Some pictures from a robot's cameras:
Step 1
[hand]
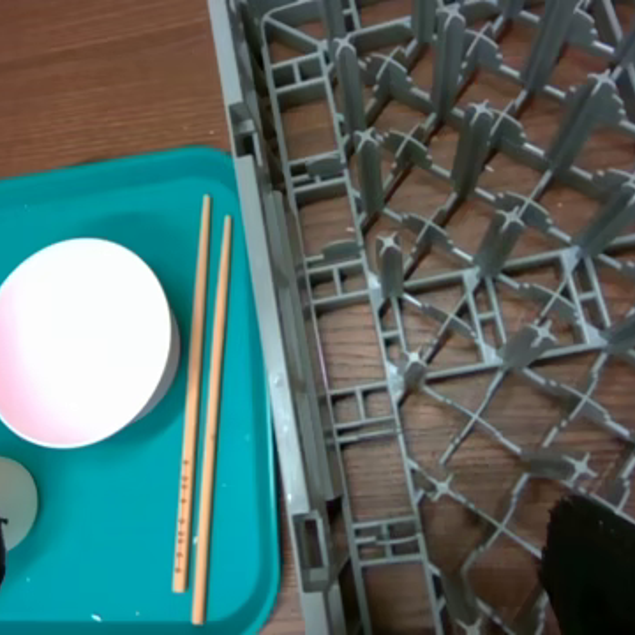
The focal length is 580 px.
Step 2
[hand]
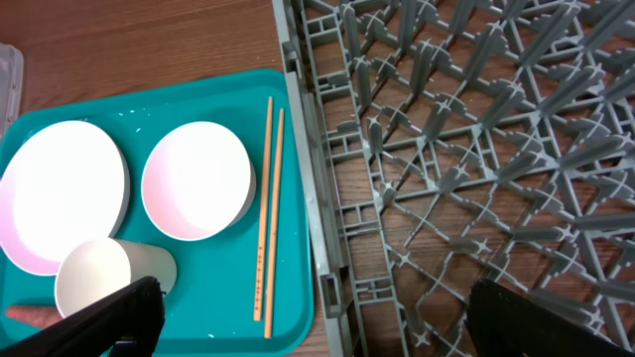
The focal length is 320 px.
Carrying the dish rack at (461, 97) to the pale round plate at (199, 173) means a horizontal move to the left in the frame.
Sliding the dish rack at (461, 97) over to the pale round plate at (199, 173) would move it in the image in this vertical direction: down.
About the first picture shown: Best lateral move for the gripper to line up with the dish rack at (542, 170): right.
